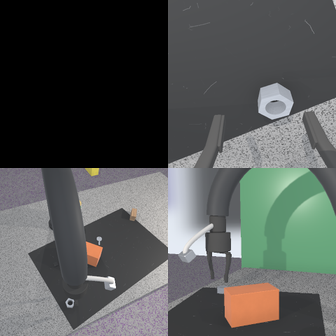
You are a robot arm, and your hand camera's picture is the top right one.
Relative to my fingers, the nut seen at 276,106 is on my right.
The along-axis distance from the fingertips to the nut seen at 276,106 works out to 0.037 m.
